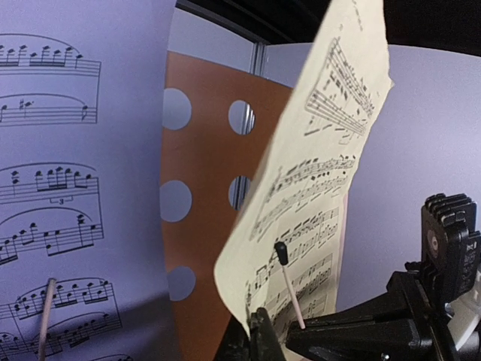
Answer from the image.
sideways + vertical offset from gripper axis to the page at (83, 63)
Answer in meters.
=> Shift 0.064 metres left and 0.099 metres up.
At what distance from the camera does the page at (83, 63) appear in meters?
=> About 0.074 metres.
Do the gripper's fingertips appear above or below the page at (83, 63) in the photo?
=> The gripper's fingertips appear below the page at (83, 63) in the photo.
